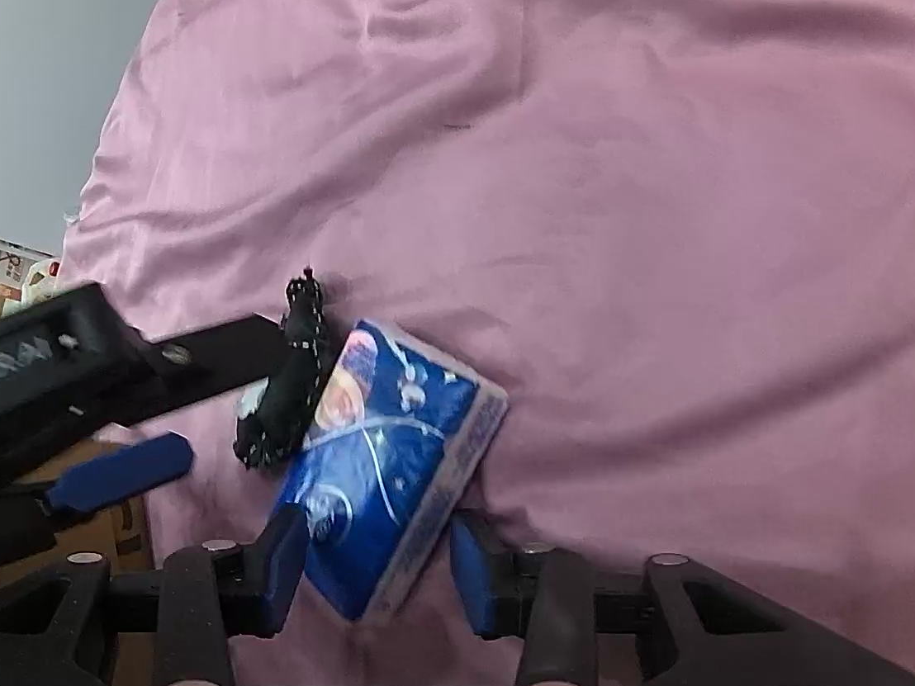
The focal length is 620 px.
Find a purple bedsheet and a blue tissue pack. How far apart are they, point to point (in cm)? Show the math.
Purple bedsheet: pixel (653, 119), depth: about 13.6 cm
Blue tissue pack: pixel (405, 424), depth: about 14.6 cm
Difference in the image plane: about 9.9 cm
Depth difference = 14.6 - 13.6 = 1.0 cm
Straight-line distance = sqrt(difference in the image plane^2 + depth difference^2) = sqrt(9.9^2 + 1.0^2) = 10.0 cm
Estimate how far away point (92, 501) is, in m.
0.184
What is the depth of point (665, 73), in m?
0.135
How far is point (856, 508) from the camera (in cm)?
8.8
